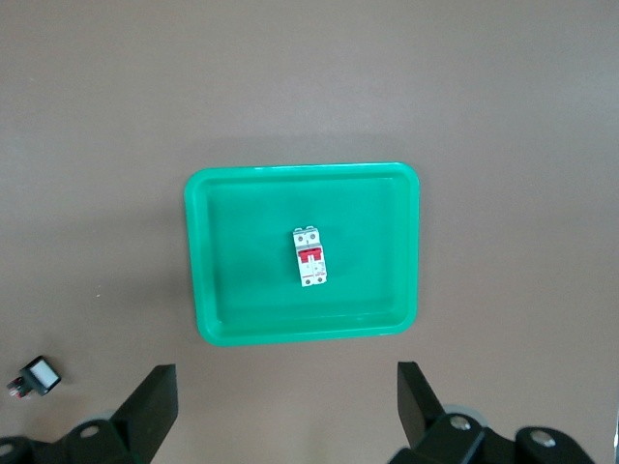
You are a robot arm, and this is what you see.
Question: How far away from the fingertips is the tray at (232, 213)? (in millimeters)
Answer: 409 mm

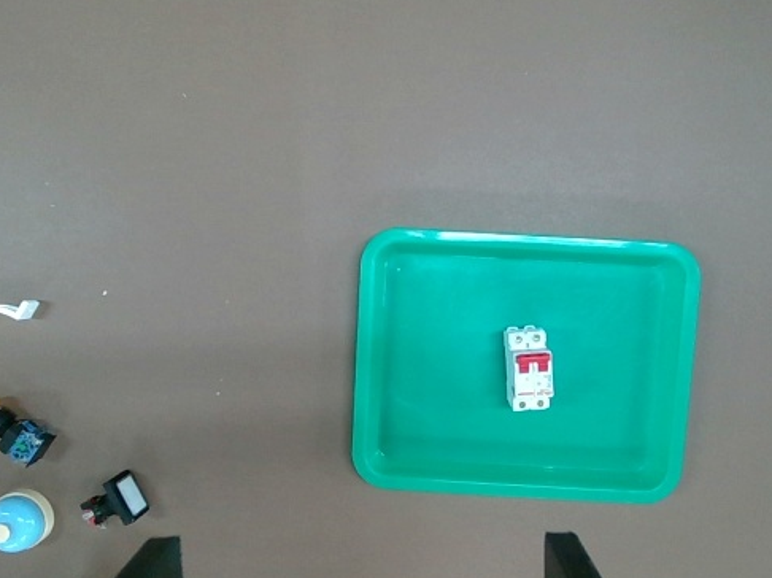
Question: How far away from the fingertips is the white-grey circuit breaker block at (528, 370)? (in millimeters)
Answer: 425 mm

